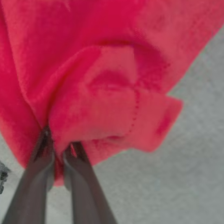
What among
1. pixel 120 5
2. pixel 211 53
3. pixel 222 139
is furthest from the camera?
pixel 222 139

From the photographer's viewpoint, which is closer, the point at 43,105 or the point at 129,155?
the point at 43,105

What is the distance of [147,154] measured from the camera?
16.3 cm

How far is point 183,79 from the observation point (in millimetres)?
146

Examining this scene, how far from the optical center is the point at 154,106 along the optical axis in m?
0.141

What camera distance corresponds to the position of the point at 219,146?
6.65 inches

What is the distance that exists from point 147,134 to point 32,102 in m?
0.080

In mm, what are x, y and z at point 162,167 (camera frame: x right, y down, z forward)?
(38, 43, 169)

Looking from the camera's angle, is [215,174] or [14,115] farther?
[215,174]

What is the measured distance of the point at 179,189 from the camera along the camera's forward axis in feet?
0.583

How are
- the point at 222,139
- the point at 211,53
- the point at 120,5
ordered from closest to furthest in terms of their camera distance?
the point at 120,5 < the point at 211,53 < the point at 222,139

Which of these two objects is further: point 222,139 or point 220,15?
point 222,139

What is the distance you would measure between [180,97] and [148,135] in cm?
3.3

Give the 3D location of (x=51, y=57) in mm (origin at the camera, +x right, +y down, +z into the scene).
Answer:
(-37, -34, 118)

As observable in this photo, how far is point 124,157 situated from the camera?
161 millimetres

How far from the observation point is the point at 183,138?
16.3cm

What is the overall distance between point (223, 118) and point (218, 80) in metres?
0.029

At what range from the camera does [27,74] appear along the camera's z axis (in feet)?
0.382

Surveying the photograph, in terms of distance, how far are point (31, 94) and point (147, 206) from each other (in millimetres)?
136

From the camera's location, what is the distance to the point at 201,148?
168mm

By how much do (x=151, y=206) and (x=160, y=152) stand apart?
5.2 cm

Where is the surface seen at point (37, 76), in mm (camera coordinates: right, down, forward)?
(-46, -23, 119)

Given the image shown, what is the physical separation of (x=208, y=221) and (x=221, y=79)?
0.410 feet
